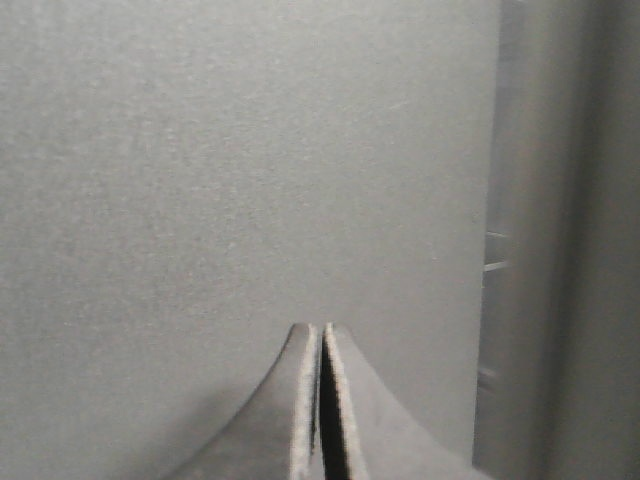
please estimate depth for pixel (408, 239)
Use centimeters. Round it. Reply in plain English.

About 28 cm.

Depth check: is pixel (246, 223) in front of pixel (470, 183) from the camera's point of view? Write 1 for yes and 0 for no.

1

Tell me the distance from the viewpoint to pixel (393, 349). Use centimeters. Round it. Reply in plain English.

The camera is 28 cm from pixel (393, 349).

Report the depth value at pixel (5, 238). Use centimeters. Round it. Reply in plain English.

Approximately 14 cm.

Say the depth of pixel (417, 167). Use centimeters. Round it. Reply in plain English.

Maybe 27 cm.

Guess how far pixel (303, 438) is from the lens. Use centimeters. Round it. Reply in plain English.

About 7 cm from the camera.

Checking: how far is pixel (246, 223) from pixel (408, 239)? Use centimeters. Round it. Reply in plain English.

That's roughly 11 cm.

